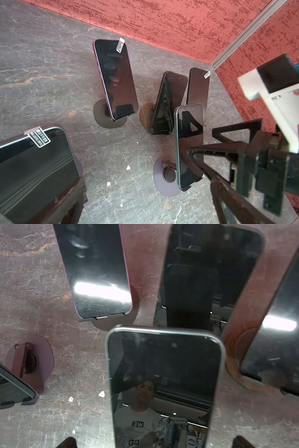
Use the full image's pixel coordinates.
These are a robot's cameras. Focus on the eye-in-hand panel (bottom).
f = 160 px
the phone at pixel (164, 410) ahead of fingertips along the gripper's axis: 0.021 m
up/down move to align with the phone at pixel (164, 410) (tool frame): up: 0.006 m
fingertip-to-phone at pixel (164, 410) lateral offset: right: 0.010 m
